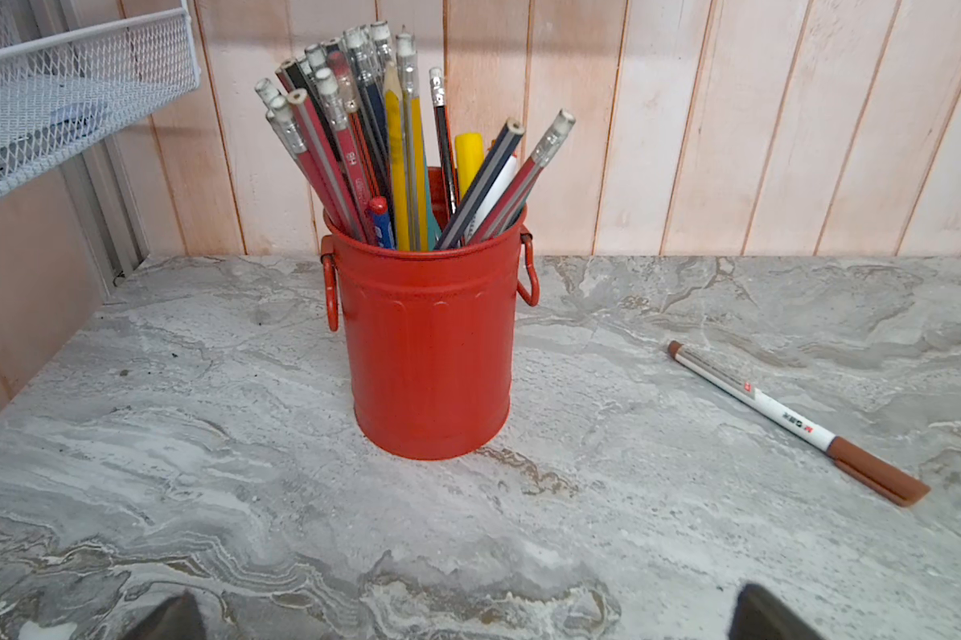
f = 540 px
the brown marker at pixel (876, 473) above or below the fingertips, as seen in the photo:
above
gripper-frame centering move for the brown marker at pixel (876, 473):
8.0 inches right, then 4.0 inches down
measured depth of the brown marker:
10.5 inches
